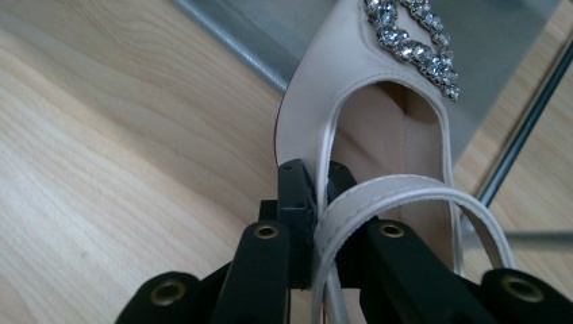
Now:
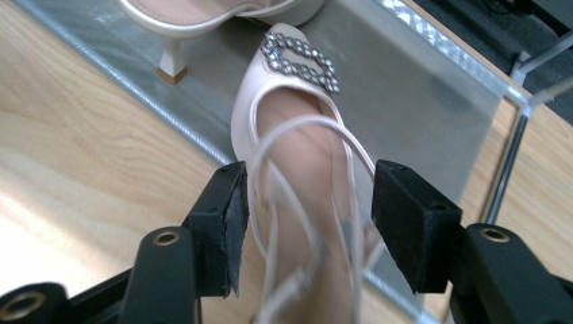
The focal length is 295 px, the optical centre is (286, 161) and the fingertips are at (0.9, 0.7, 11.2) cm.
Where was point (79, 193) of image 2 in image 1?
[93, 69]
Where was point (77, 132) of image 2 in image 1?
[90, 12]
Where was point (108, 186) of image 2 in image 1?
[121, 66]
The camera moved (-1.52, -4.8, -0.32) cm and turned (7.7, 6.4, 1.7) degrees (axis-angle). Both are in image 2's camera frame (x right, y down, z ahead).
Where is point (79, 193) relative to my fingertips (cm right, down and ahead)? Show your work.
Match in image 1: (93, 69)
Lens distortion: small
Without the rotation = (93, 69) rotated by (-7.7, -6.4, -1.7) degrees = (47, 112)
Shift in y = 112 − 193 = -81 px
Pixels from centre = 112 − 161 = -49 px
Depth = (focal length × move down − pixels from centre × move ahead) ÷ shift = (295 × (-4.8) − (-49) × (-0.32)) ÷ (-81) = (-1416 − 15.68) ÷ (-81) = -1431.68 ÷ (-81) = 17.7 cm
Right of the camera = (x − centre x) × depth ÷ focal length = (79 − 286) × 17.7 ÷ 295 = -12.4 cm
Down from the camera = (y − centre y) × depth ÷ focal length = (193 − 161) × 17.7 ÷ 295 = 1.9 cm
From the fingertips = (right, down, depth) − fingertips = (-12.4, 1.9, 17.7) − (0.9, 0.7, 11.2) = (-13.3, 1.2, 6.5) cm
Between the fingers? no
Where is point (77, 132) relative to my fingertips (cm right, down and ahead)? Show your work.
Match in image 1: (90, 12)
Lens distortion: small
Without the rotation = (90, 12) rotated by (-7.7, -6.4, -1.7) degrees = (48, 55)
Shift in y = 55 − 132 = -77 px
Pixels from centre = 55 − 161 = -106 px
Depth = (focal length × move down − pixels from centre × move ahead) ÷ shift = (295 × (-4.8) − (-106) × (-0.32)) ÷ (-77) = (-1416 − 33.92) ÷ (-77) = -1449.92 ÷ (-77) = 18.8 cm
Right of the camera = (x − centre x) × depth ÷ focal length = (77 − 286) × 18.8 ÷ 295 = -13.3 cm
Down from the camera = (y − centre y) × depth ÷ focal length = (132 − 161) × 18.8 ÷ 295 = -1.8 cm
From the fingertips = (right, down, depth) − fingertips = (-13.3, -1.8, 18.8) − (0.9, 0.7, 11.2) = (-14.2, -2.5, 7.6) cm
Between the fingers? no
